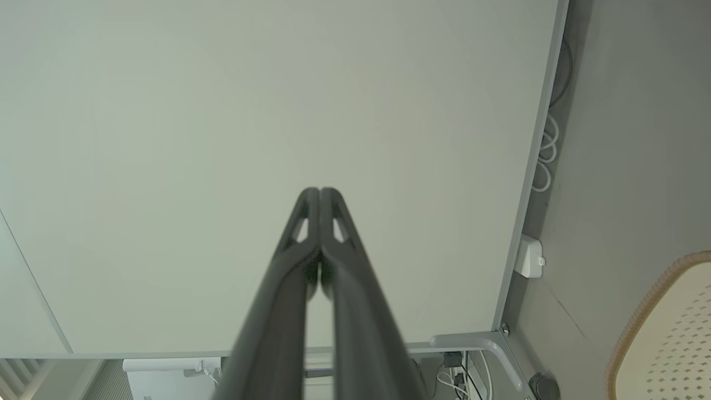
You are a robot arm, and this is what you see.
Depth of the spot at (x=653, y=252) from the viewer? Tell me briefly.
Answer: Estimated at 22.0 inches.
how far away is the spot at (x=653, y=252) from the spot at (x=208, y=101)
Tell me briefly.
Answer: Roughly 30.7 inches in a straight line.
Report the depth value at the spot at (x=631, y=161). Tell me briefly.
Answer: About 23.0 inches from the camera.
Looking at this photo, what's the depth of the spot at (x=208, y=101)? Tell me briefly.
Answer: 23.7 inches or so.
